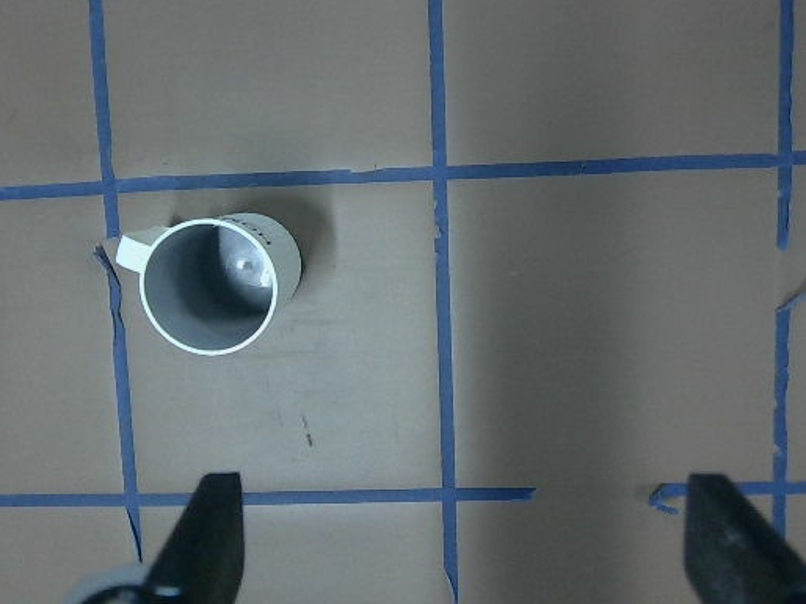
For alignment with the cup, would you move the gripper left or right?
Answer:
Left.
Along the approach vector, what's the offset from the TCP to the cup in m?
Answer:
~0.373 metres.
